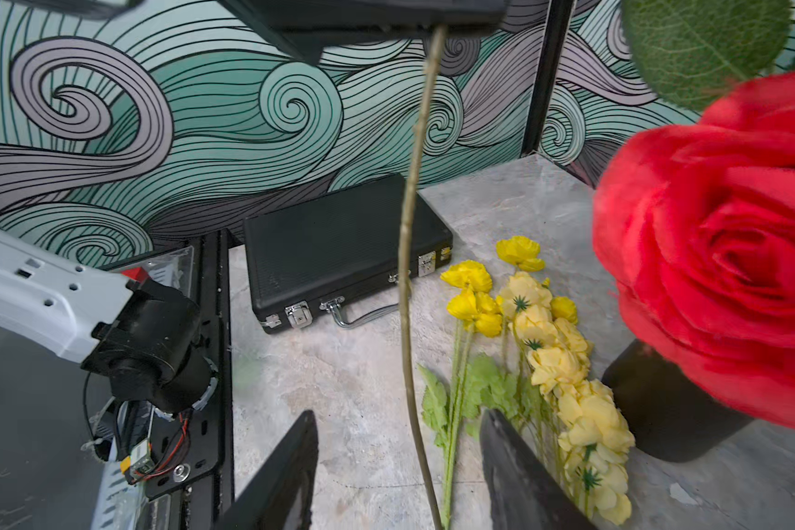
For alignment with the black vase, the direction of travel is right.
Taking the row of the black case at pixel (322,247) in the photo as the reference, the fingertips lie below it.
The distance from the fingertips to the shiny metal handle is 34.6cm.
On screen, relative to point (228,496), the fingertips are higher.
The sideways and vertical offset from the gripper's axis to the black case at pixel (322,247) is 10.9cm left and 11.3cm down.
